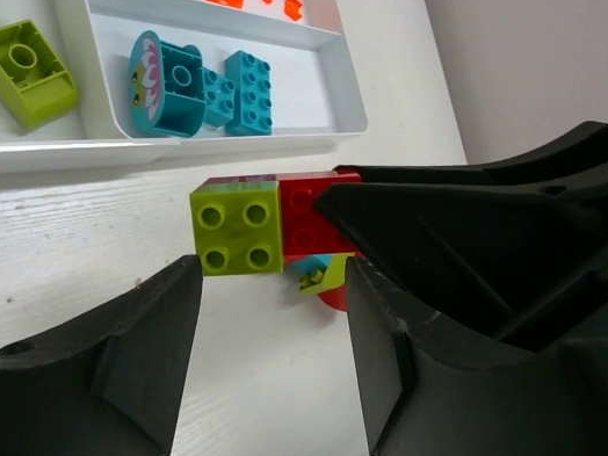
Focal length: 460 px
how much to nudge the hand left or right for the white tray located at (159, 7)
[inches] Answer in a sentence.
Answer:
For the fingers to line up with the white tray located at (159, 7), the hand should shift 3.4 in to the left.
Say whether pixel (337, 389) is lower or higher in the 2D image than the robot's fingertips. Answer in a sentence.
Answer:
Pixel (337, 389) is lower in the 2D image.
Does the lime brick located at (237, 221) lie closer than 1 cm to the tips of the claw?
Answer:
No.
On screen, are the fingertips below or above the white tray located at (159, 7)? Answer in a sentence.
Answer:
The fingertips appear below the white tray located at (159, 7) in the picture.
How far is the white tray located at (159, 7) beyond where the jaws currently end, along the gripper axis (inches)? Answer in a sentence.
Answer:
The forward offset of the white tray located at (159, 7) from the gripper's fingertips along the approach axis is 8.8 in.
